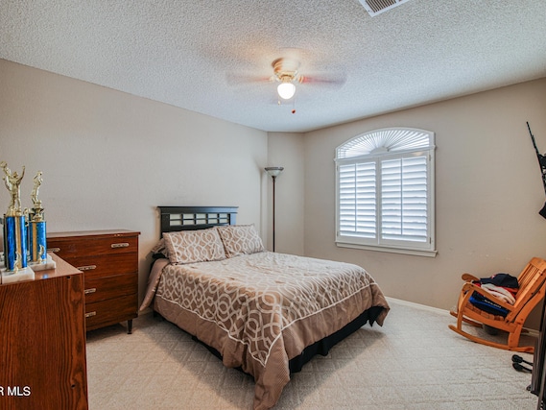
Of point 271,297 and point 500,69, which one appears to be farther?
point 500,69

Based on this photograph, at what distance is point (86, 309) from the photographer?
253 centimetres

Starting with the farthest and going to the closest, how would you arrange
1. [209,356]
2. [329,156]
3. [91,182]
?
[329,156] → [91,182] → [209,356]

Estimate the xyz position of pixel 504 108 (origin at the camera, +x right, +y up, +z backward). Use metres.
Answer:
(2.48, 1.03, -3.02)

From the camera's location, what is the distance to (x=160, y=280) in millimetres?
3018

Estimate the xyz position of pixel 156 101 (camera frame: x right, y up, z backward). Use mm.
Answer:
(-1459, 1301, -3490)

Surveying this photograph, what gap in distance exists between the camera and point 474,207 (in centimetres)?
321

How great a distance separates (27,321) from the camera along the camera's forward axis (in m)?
0.94

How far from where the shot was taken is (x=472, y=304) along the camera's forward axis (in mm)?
2784

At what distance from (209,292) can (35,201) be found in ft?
4.70

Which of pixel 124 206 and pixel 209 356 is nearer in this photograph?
pixel 209 356

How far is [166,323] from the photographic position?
3.11m

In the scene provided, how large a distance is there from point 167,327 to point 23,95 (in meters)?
2.66

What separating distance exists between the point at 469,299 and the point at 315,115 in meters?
2.85

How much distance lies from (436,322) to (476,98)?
8.44ft

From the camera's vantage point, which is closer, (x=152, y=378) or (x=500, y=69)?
(x=152, y=378)

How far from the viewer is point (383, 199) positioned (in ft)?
12.8

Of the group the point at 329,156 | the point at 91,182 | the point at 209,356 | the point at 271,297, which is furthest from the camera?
the point at 329,156

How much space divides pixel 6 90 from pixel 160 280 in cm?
226

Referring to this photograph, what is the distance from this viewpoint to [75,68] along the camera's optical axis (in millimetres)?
2660

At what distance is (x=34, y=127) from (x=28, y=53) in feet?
2.11

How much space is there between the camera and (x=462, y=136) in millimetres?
3290

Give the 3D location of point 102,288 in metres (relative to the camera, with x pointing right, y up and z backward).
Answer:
(-1.63, -0.79, -2.64)
